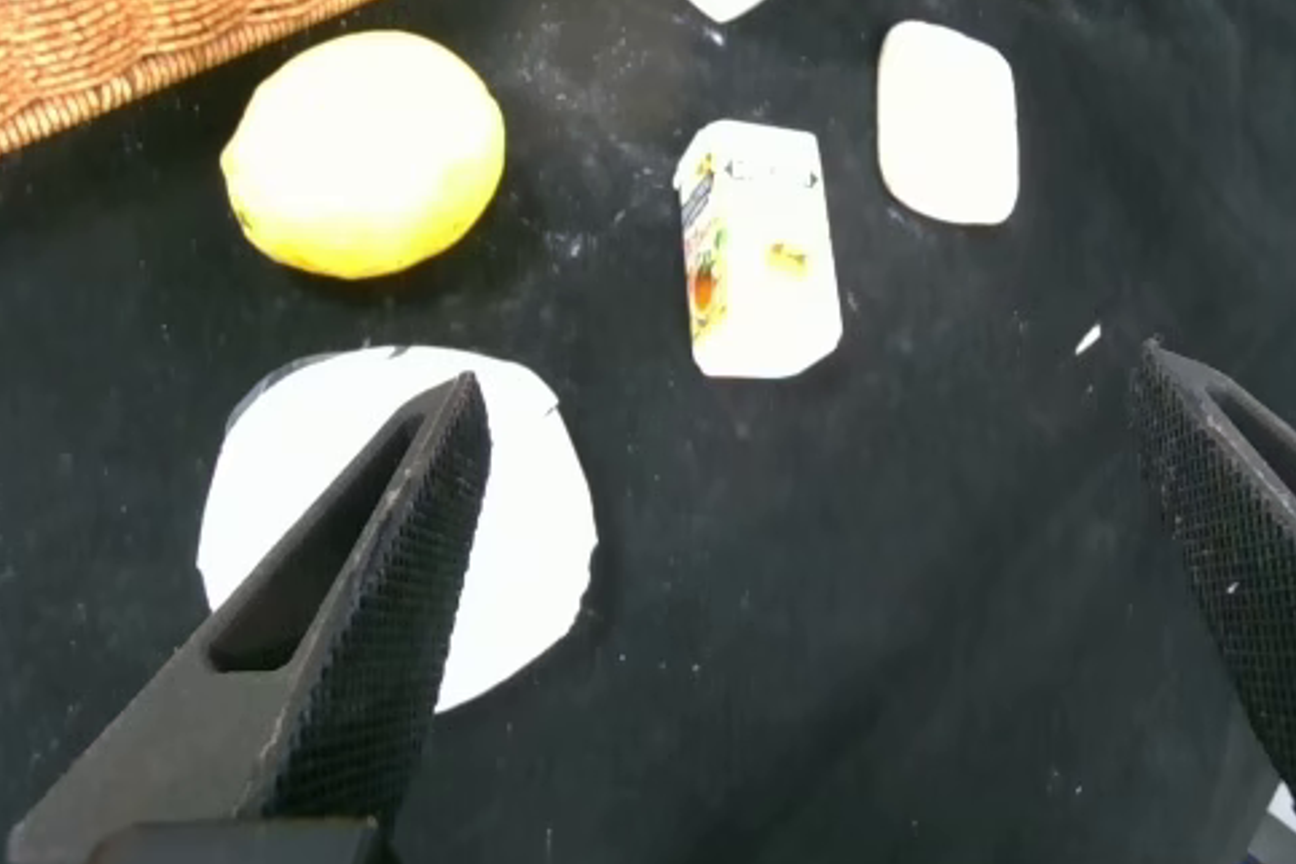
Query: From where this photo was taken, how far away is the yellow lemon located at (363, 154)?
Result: 235 millimeters
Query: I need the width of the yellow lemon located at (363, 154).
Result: 77 millimeters
